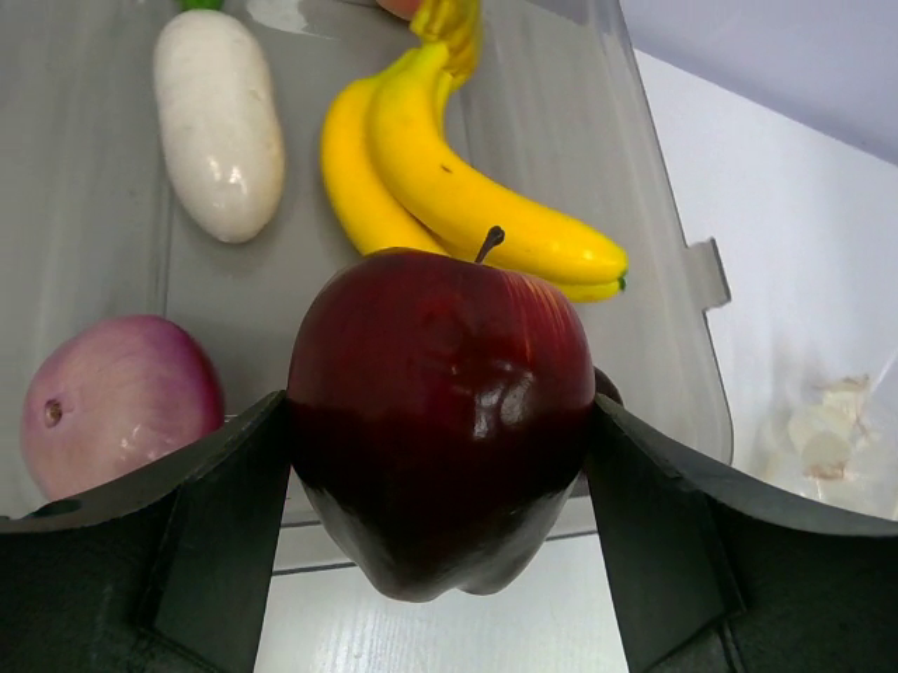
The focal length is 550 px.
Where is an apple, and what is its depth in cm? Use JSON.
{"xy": [438, 421], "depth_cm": 10.6}
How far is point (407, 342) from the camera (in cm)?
10.9
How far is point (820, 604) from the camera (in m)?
0.057
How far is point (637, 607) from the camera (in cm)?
10.9
